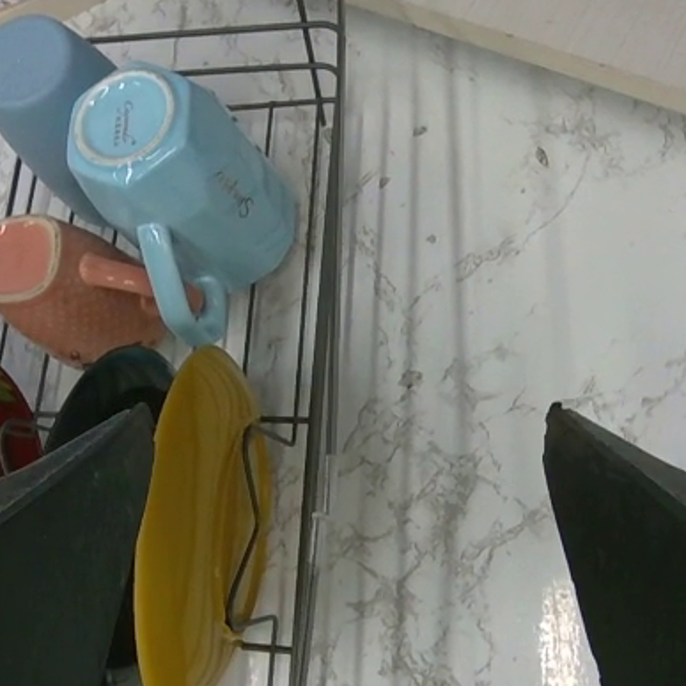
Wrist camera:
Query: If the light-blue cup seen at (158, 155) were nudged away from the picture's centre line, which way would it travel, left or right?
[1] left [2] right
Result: 1
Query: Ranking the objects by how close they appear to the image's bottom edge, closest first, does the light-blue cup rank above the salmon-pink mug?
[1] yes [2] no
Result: 2
